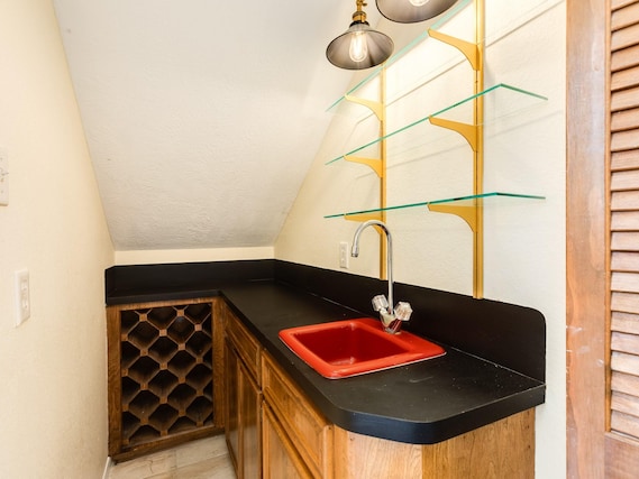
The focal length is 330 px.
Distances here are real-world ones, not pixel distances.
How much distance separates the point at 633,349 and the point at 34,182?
56.8 inches

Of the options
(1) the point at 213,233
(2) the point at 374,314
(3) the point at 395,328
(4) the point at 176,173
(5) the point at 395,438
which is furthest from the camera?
(1) the point at 213,233

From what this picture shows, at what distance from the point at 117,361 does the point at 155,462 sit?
0.62 metres

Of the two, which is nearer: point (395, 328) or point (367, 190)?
point (395, 328)

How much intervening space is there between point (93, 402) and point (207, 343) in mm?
687

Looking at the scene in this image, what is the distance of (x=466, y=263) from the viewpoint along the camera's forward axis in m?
1.03

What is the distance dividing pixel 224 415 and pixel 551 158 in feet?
7.01

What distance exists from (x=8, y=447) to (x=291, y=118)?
159 cm

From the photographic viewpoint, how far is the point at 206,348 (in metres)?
2.11

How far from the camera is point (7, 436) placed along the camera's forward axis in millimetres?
692

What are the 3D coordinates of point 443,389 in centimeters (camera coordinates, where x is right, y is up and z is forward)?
(30, -36, 80)

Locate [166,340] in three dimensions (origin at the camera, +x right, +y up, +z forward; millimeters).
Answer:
(-993, -656, 2129)

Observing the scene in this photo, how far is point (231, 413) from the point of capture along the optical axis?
69.1 inches

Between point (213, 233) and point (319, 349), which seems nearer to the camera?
point (319, 349)

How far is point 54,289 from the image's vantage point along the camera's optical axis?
1.01 m

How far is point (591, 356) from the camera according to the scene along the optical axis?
70cm

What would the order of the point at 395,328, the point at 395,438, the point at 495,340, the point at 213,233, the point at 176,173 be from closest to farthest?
the point at 395,438 → the point at 495,340 → the point at 395,328 → the point at 176,173 → the point at 213,233

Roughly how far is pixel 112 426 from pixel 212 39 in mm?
2086

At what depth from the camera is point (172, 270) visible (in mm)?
2288

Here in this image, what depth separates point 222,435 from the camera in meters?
2.11

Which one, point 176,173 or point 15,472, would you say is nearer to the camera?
point 15,472

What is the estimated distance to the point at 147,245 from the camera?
2.21m

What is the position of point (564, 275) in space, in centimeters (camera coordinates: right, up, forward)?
(57, -8, 78)
